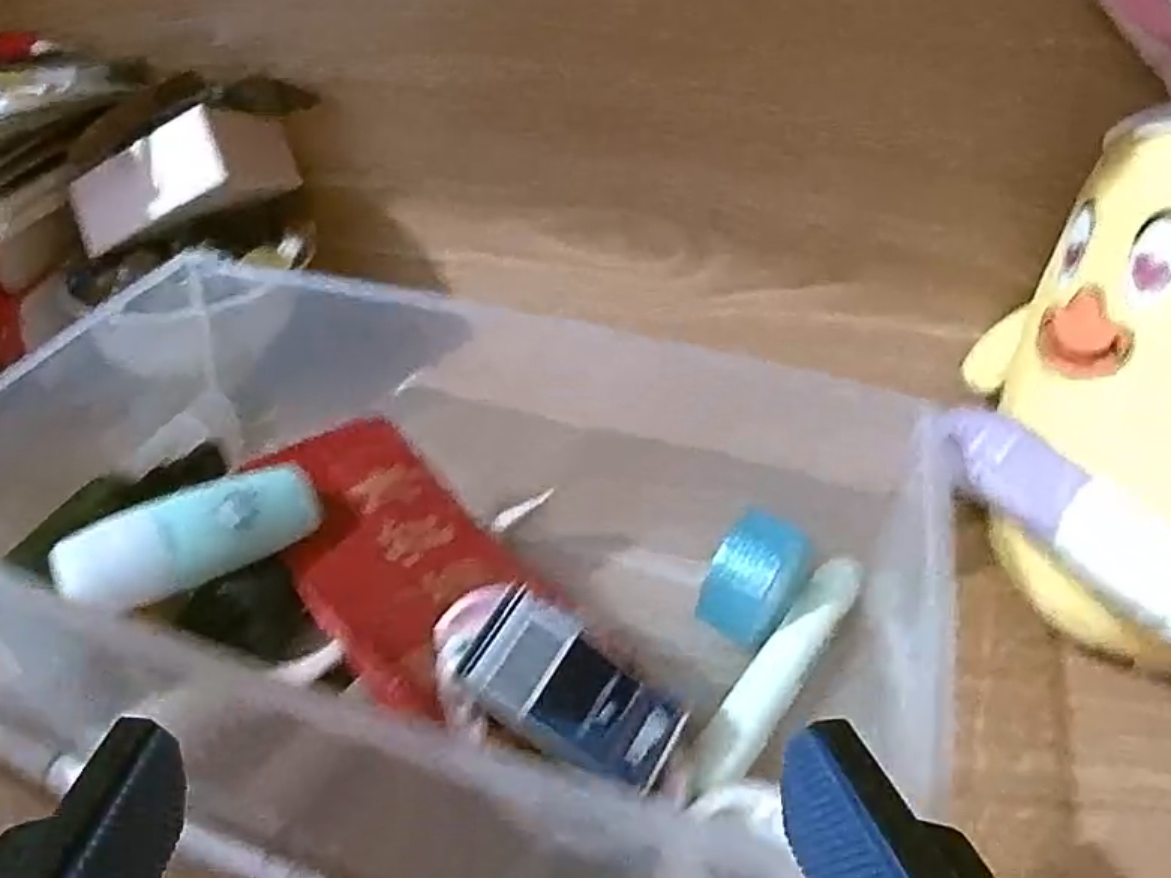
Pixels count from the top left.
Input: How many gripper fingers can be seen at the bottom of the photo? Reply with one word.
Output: Two
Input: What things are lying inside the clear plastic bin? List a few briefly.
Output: Red packet, mint tube, blue roll, dark blue and silver item, pale green stick-like item
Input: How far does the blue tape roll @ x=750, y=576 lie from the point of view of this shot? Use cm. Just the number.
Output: 24.8
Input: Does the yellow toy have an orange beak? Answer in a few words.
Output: Yes, it does
